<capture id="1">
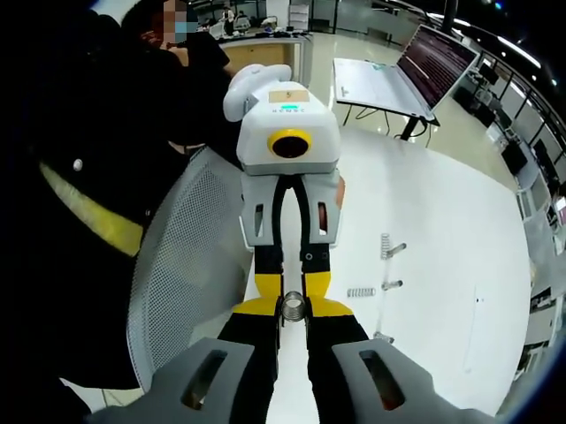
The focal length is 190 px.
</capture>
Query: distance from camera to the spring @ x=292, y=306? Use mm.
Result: 116
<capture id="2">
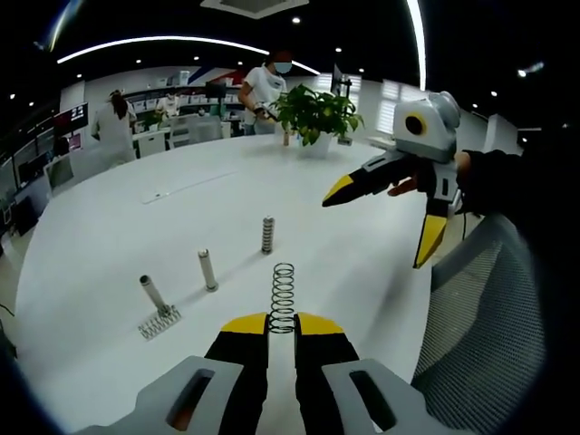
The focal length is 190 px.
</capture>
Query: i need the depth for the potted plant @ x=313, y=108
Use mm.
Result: 655
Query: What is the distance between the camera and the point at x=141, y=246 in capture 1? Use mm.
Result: 185
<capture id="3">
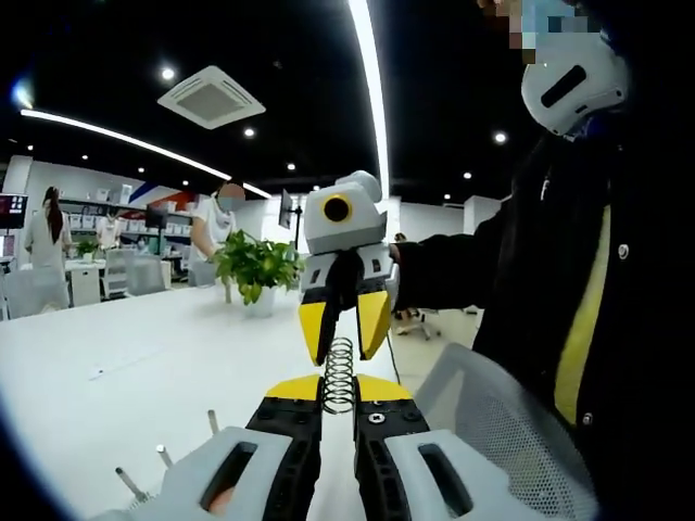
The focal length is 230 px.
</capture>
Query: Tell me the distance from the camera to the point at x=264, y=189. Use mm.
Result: 5348
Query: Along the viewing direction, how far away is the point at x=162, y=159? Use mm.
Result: 3480
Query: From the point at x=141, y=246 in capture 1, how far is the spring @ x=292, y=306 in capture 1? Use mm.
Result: 207
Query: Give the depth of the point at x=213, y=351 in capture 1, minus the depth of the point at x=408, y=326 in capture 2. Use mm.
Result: -128
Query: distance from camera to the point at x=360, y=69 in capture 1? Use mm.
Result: 437
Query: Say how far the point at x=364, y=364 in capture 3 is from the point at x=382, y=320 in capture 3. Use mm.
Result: 473
